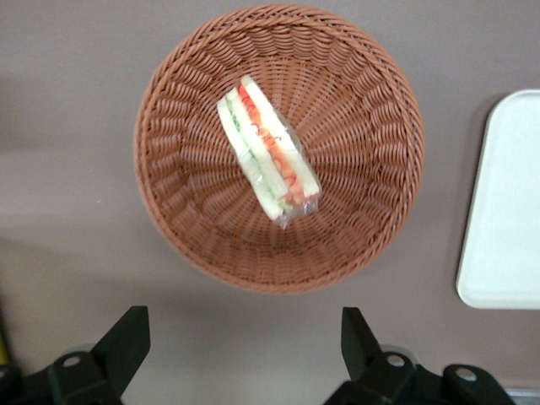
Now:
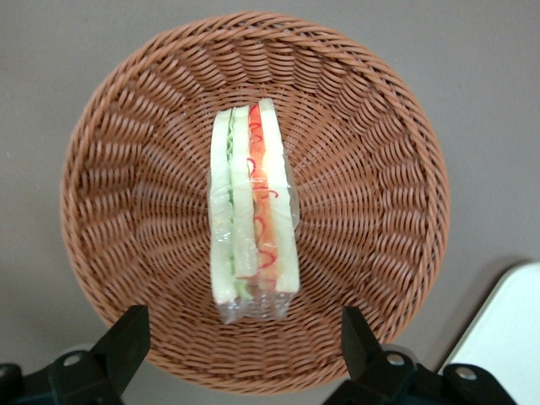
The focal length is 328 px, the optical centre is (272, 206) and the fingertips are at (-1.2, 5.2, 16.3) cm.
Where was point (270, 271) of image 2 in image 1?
[296, 186]
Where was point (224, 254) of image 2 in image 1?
[264, 190]
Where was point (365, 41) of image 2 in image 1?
out of view
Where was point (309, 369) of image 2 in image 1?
[347, 261]
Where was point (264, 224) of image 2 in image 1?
[280, 160]
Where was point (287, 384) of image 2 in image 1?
[333, 276]
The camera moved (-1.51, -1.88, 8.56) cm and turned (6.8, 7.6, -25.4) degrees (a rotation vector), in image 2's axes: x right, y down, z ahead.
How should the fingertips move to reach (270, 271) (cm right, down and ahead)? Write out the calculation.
In image 1: (296, 186)
Lens distortion: small
With the camera's turn undone = (296, 186) rotated by (-6.8, -7.6, 25.4) degrees = (252, 226)
Disparity in y = 226 − 271 = -45 px
Pixels from centre = 226 − 206 = 20 px
Depth = (focal length × move down − pixels from centre × move ahead) ÷ disparity = (328 × (-1.88) − 20 × 8.56) ÷ (-45) = (-616.64 − 171.2) ÷ (-45) = -787.84 ÷ (-45) = 17.5 cm
Right of the camera = (x − centre x) × depth ÷ focal length = (270 − 272) × 17.5 ÷ 328 = -0.1 cm
Down from the camera = (y − centre y) × depth ÷ focal length = (271 − 206) × 17.5 ÷ 328 = 3.5 cm
From the fingertips = (right, down, depth) − fingertips = (-0.1, 3.5, 17.5) − (-1.2, 5.2, 16.3) = (1.1, -1.7, 1.2) cm
If I closed now, would that point be between the fingertips? maybe
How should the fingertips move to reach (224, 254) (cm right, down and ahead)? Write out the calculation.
In image 1: (264, 190)
Lens distortion: small
With the camera's turn undone = (264, 190) rotated by (-6.8, -7.6, 25.4) degrees = (221, 216)
Disparity in y = 216 − 254 = -38 px
Pixels from centre = 216 − 206 = 10 px
Depth = (focal length × move down − pixels from centre × move ahead) ÷ disparity = (328 × (-1.88) − 10 × 8.56) ÷ (-38) = (-616.64 − 85.6) ÷ (-38) = -702.24 ÷ (-38) = 18.5 cm
Right of the camera = (x − centre x) × depth ÷ focal length = (224 − 272) × 18.5 ÷ 328 = -2.7 cm
Down from the camera = (y − centre y) × depth ÷ focal length = (254 − 206) × 18.5 ÷ 328 = 2.7 cm
From the fingertips = (right, down, depth) − fingertips = (-2.7, 2.7, 18.5) − (-1.2, 5.2, 16.3) = (-1.5, -2.5, 2.2) cm
If I closed now, would that point be between the fingertips? no
